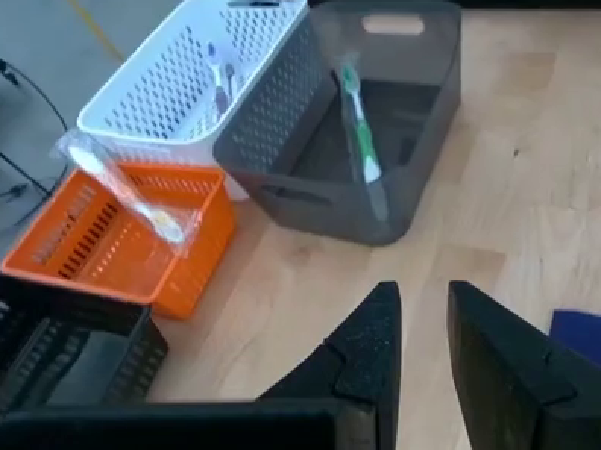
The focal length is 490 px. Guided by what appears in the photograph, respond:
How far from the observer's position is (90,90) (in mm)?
2407

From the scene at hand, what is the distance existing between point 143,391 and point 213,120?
0.27 meters

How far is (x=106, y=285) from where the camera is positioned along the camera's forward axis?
431mm

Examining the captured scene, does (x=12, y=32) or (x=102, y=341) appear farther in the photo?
(x=12, y=32)

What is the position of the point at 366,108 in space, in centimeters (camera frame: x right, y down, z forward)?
(6.1, -10.7, 44.4)

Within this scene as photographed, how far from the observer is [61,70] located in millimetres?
2615

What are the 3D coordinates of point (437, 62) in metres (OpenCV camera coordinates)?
(0.119, -0.141, 0.410)

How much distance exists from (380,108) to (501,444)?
395 mm

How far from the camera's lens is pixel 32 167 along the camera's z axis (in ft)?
7.16

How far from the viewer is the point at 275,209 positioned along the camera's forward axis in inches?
14.97

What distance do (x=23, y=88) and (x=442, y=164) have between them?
2761 millimetres

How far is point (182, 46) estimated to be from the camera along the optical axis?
505mm

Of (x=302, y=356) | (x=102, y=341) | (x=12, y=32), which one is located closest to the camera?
(x=302, y=356)

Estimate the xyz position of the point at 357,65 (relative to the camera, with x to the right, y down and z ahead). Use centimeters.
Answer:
(5.4, -15.0, 45.6)

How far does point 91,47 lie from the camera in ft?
8.72

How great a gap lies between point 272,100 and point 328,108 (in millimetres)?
75

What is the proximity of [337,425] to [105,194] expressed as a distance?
18.12 inches

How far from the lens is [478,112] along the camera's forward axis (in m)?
0.40

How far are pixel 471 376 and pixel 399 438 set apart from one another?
21.9cm

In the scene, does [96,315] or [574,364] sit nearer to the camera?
[574,364]

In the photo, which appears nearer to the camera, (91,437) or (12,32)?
(91,437)

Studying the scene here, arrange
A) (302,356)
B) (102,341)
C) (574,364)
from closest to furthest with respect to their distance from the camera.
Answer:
(574,364) < (302,356) < (102,341)

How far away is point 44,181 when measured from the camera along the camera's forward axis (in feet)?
6.87
